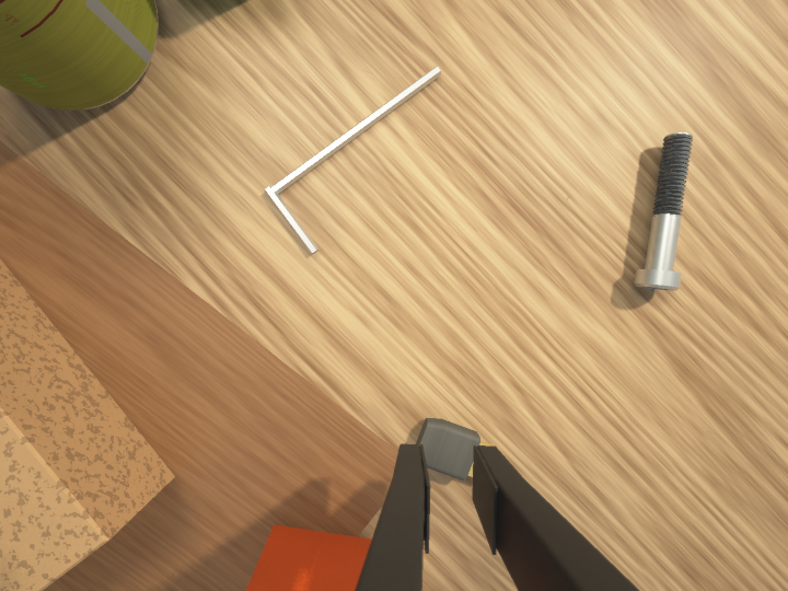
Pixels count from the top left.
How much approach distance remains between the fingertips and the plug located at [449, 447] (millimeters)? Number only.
34
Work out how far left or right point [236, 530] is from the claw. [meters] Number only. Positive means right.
-0.080
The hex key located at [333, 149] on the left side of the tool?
Yes.
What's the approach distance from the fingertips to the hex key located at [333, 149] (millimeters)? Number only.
36
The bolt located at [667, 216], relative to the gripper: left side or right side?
right
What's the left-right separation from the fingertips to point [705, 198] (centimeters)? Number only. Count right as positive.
+11.1
